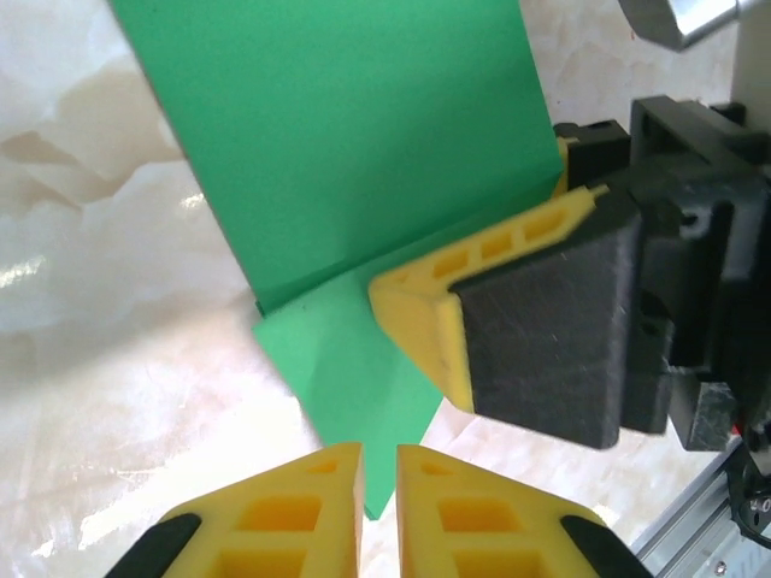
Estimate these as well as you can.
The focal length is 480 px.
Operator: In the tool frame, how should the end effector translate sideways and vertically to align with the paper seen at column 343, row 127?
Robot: 0.4 inches left, then 2.2 inches up
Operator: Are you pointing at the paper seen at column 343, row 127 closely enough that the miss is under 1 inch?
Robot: No
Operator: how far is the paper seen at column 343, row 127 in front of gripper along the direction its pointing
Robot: 2.8 inches
